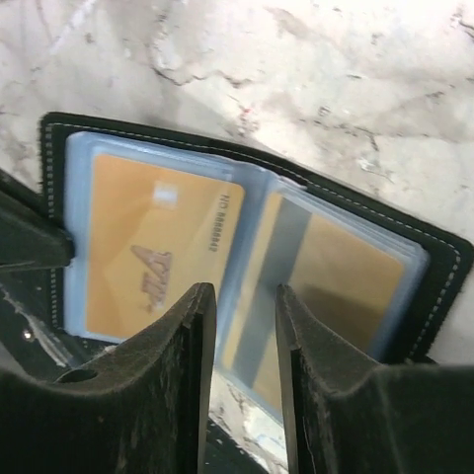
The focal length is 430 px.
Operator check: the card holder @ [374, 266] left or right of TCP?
Right for the card holder @ [374, 266].

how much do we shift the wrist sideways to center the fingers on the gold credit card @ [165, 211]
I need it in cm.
Roughly 3 cm to the left.

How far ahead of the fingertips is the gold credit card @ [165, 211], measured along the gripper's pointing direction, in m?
It's 0.03 m.

